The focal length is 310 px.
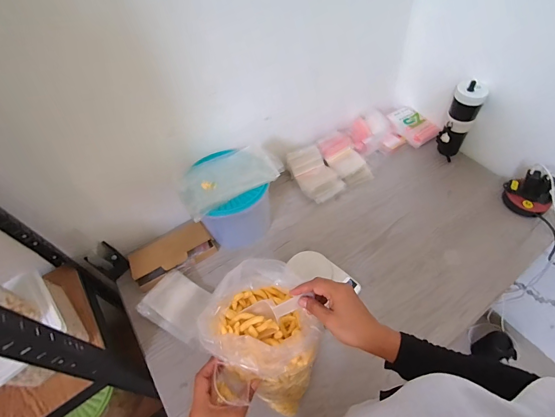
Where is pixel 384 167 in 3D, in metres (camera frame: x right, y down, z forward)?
(0.358, -0.134, 0.998)

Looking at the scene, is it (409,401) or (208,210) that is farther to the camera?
(208,210)

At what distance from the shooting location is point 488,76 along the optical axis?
851 mm

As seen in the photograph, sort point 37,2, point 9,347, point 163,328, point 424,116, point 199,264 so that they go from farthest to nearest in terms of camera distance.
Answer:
1. point 424,116
2. point 199,264
3. point 163,328
4. point 37,2
5. point 9,347

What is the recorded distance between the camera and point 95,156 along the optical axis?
0.730 m

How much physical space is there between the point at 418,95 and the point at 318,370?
973 millimetres

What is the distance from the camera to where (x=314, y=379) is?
659 millimetres

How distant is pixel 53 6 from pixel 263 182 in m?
0.492

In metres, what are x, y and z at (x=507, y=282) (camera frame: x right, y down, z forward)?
(0.581, 0.186, 0.724)

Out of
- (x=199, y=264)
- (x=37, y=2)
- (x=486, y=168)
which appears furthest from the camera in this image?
(x=486, y=168)

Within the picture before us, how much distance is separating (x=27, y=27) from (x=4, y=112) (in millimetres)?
152

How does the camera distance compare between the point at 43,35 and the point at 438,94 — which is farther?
the point at 438,94

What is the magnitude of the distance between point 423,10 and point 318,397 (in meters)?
1.115

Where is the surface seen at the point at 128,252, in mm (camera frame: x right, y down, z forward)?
(-390, 118, 880)

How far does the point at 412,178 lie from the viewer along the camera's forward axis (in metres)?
0.966

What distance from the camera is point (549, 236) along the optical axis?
0.799 meters

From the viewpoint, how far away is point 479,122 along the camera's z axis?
3.055ft

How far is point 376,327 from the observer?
42.3 centimetres

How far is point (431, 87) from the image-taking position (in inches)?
40.78

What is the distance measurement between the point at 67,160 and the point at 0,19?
9.82 inches

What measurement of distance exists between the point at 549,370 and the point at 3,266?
183.3cm

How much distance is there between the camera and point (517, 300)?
1136 mm

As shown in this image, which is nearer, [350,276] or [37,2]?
[37,2]
